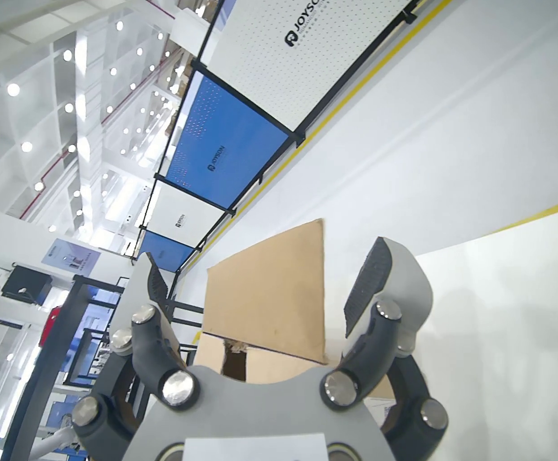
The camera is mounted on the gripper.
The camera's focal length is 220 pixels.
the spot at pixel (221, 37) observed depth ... 1.560 m
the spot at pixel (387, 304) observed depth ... 0.074 m
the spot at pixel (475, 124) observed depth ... 0.914 m
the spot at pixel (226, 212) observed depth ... 3.055 m
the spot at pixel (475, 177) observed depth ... 0.827 m
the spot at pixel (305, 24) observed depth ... 1.501 m
